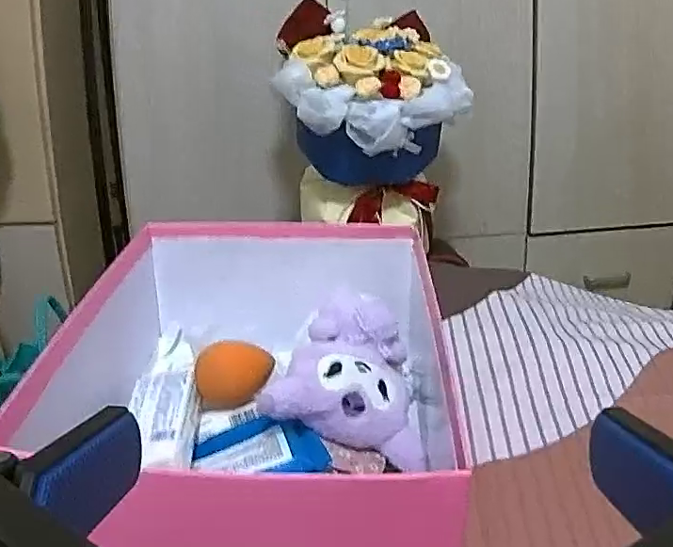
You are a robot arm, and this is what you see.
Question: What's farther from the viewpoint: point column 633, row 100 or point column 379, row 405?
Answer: point column 633, row 100

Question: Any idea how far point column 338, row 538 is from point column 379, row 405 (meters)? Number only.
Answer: 0.145

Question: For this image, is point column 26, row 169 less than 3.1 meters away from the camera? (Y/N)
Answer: Y.

